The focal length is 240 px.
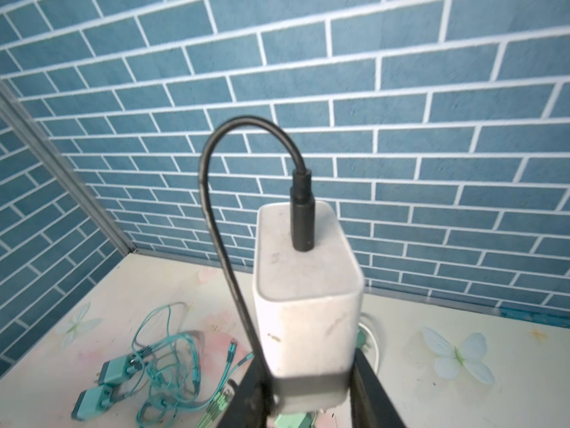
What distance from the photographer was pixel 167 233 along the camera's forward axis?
731 millimetres

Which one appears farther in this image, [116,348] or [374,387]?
[116,348]

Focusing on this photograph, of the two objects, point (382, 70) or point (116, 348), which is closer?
point (382, 70)

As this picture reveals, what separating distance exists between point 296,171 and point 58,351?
0.787m

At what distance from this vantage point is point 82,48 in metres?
0.448

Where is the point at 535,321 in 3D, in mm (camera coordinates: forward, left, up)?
(406, -474, -188)

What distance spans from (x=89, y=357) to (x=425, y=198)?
29.32 inches

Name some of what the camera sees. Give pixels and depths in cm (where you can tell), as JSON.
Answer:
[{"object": "black cable", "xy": [205, 183]}, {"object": "white charger plug", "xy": [305, 296], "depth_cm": 6.2}]

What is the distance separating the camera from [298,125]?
1.244 ft

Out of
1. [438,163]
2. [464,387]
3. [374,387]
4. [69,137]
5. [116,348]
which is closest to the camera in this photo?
[374,387]

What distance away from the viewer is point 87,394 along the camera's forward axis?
46.1 cm

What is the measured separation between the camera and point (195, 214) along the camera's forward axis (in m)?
0.625

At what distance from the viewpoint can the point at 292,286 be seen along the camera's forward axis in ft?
0.210

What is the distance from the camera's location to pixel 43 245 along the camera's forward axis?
2.190 feet

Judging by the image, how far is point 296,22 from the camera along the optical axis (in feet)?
0.995

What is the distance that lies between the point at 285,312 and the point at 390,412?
0.038m

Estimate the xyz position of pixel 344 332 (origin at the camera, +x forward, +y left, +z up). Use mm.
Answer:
(67, -17, -32)

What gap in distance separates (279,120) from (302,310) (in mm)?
362
